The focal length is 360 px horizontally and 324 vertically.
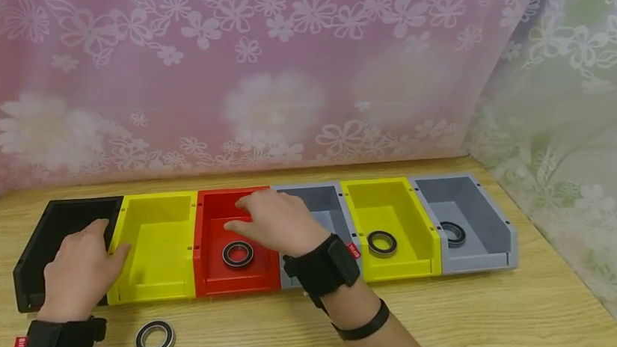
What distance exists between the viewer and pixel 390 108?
63.9 cm

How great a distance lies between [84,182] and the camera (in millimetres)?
688

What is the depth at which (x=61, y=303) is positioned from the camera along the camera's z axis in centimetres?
37.2

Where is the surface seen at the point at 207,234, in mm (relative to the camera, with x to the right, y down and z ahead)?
(-173, 116, 612)

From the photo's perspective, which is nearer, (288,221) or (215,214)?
(288,221)

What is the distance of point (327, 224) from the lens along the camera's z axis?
669 millimetres

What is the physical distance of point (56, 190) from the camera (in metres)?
0.69

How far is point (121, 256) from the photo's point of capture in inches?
18.47

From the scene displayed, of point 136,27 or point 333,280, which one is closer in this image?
point 333,280

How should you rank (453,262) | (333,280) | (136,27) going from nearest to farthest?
(333,280)
(136,27)
(453,262)

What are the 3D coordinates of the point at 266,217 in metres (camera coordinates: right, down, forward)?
(-0.050, 0.057, 0.426)

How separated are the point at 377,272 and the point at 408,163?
0.34 m

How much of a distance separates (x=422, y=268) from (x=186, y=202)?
40.2cm

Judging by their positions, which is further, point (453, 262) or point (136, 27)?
point (453, 262)

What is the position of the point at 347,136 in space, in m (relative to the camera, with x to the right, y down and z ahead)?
(0.072, -0.078, 0.684)

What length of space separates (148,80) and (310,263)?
15.28 inches

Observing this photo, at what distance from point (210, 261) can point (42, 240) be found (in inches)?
9.87

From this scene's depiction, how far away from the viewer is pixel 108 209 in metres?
0.56

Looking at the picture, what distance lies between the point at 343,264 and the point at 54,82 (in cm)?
51.3

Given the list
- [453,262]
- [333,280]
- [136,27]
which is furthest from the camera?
[453,262]

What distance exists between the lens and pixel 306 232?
41.0cm

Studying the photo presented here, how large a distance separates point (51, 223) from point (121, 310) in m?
0.18

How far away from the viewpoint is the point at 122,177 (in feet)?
2.25
